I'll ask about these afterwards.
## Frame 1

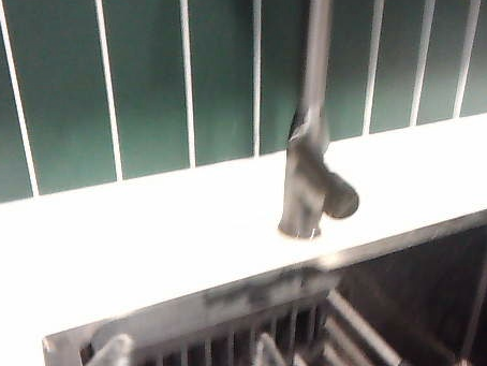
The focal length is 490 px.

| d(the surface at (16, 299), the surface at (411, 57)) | 498 millimeters |
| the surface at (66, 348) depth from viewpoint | 359 millimeters |
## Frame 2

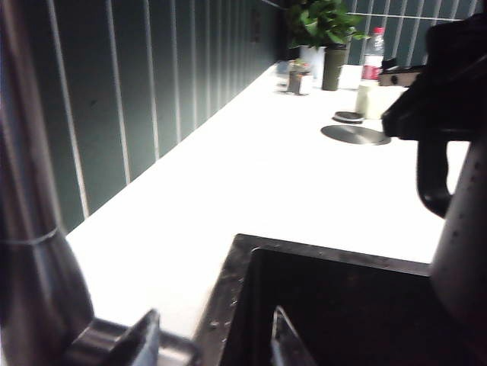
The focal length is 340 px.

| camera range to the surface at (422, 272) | 364 millimeters |
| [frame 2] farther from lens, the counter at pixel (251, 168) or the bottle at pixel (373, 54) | The bottle |
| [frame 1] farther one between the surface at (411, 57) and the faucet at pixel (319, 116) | The surface at (411, 57) |
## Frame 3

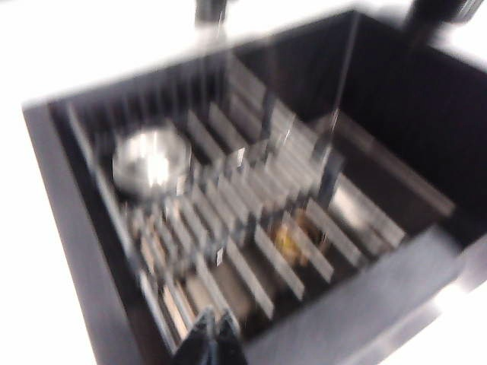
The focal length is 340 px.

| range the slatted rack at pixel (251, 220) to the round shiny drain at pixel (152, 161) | 131 millimeters |
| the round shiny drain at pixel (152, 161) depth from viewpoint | 384 millimeters |
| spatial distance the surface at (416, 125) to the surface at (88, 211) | 453 millimeters |
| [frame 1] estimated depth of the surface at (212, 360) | 405 millimeters |
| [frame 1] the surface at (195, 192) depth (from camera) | 520 millimeters |
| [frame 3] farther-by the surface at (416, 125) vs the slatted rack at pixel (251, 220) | 160 millimeters |
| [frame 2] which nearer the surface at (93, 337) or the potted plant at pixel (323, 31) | The surface at (93, 337) |
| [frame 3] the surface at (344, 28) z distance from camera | 525 millimeters |
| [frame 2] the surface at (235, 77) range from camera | 841 millimeters |
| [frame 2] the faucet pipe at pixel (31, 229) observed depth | 138 millimeters |
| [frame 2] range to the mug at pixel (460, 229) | 123 millimeters |
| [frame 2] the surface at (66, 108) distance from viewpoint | 271 millimeters |
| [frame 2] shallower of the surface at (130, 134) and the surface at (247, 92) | The surface at (130, 134) |
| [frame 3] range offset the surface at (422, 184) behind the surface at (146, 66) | 120 millimeters |
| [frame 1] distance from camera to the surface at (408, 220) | 545 millimeters |
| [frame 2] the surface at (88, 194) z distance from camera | 315 millimeters |
